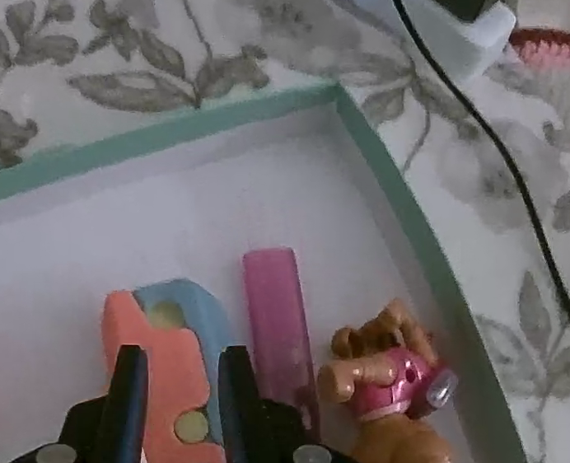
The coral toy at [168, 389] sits 0.149 meters from the camera.
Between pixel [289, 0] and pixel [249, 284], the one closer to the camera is pixel [249, 284].
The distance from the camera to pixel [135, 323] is 0.156 meters.
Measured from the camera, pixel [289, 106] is 0.201 meters away.
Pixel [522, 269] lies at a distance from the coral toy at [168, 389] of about 0.157 meters.
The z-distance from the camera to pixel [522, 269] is 0.208 meters.
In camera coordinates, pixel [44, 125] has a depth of 0.216 meters.
